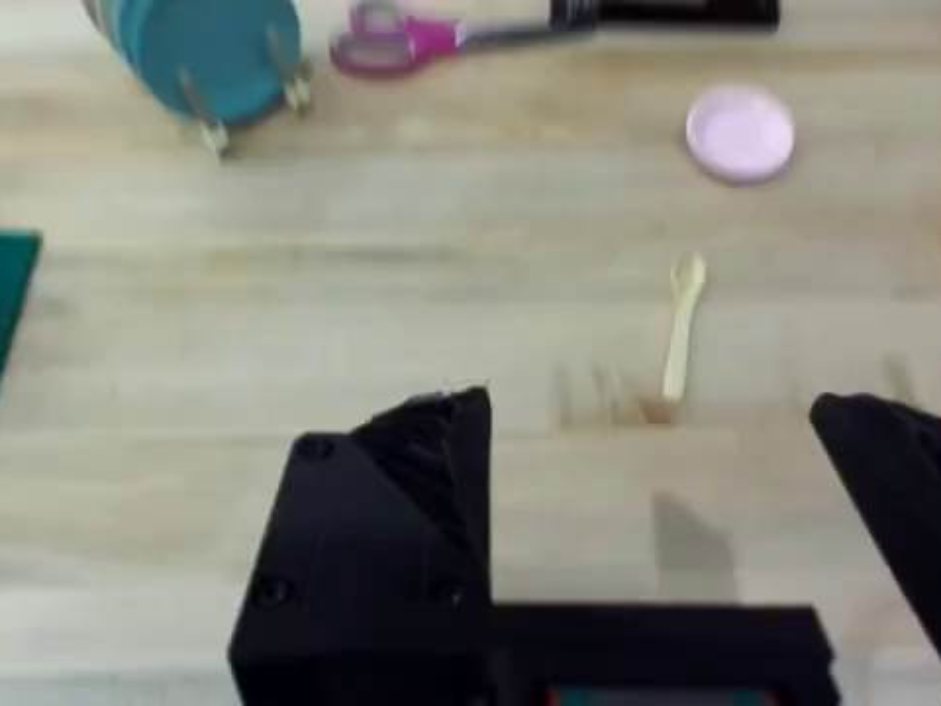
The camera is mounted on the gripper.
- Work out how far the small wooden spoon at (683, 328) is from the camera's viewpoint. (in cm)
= 48.0
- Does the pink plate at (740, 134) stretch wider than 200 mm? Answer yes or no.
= No.
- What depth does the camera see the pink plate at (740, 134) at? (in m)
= 0.532
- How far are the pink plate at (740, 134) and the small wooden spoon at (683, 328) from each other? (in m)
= 0.165
